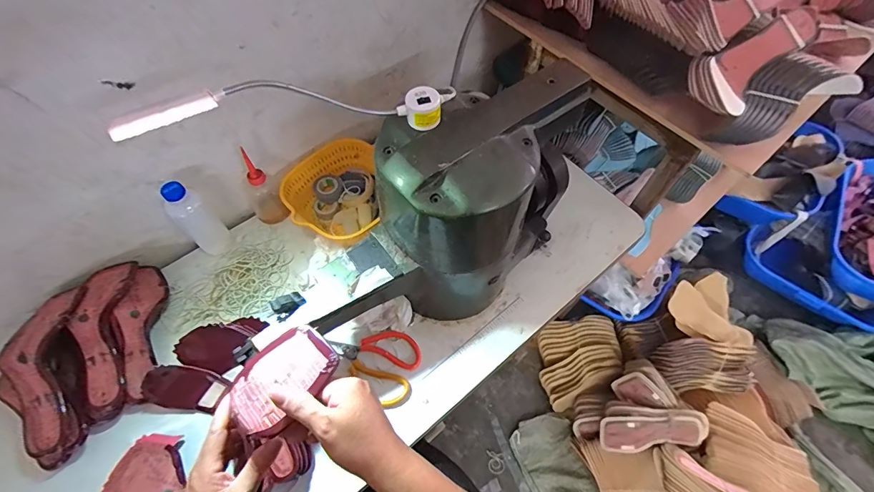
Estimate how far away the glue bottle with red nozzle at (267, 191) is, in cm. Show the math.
Endpoints: (240, 146), (277, 223)
True span: about 16.2 cm
Span in pixels = sqrt((277 - 240)^2 + (223 - 146)^2) = 85 px
Focal length: about 400 px
Depth = focal length * true span / span in pixels = 400 * 16.2 / 85 = 76.2 cm
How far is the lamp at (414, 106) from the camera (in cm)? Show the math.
Endpoints: (115, 121), (441, 110)
True span: about 33.7 cm
Span in pixels = sqrt((441 - 115)^2 + (121 - 110)^2) = 326 px
Depth = focal length * true span / span in pixels = 400 * 33.7 / 326 = 41.3 cm
